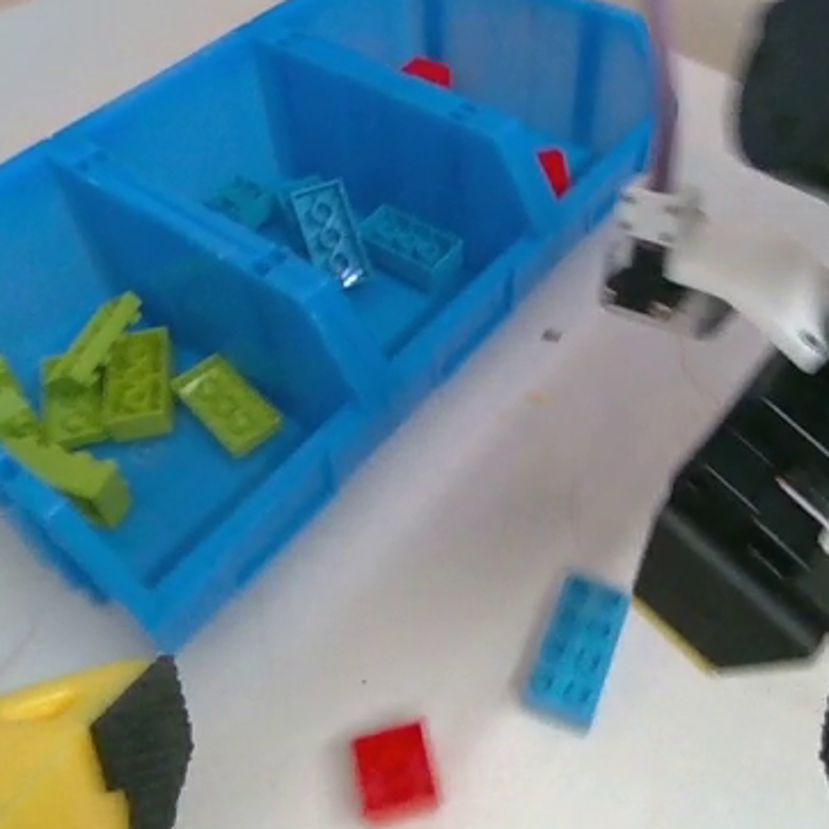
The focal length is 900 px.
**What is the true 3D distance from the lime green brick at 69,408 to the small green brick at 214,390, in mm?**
78 millimetres

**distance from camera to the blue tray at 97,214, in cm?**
48.6 centimetres

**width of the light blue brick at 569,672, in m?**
0.031 metres

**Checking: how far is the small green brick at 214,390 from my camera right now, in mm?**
498 millimetres

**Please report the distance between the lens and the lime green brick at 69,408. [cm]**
48.9 centimetres

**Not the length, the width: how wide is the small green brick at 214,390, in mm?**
32 millimetres

